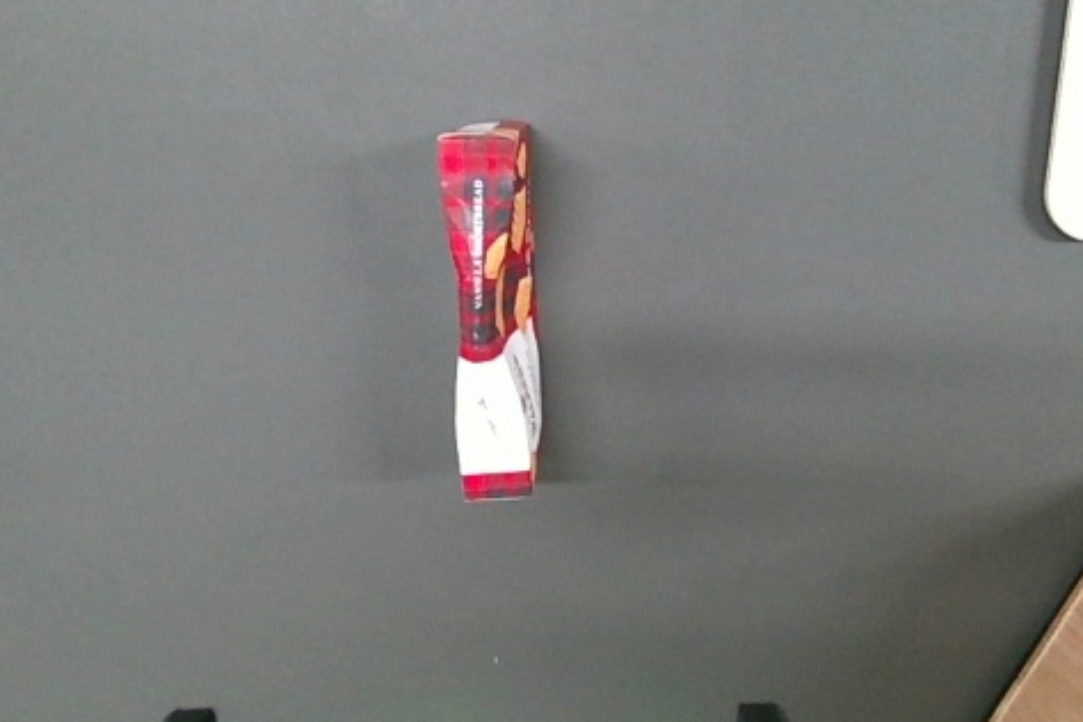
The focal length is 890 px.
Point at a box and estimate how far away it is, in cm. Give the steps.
Position in the image: (487, 154)
Endpoints: (483, 125), (499, 497)
Size in the image = sqrt((499 - 483)**2 + (497 - 125)**2) = 372 px
Actual size ~ 20.6 cm
Depth = focal length * actual size / size in the image = 890 * 20.6 / 372 = 49.3 cm
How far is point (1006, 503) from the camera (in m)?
0.636
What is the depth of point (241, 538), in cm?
65.4
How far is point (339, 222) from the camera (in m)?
0.574
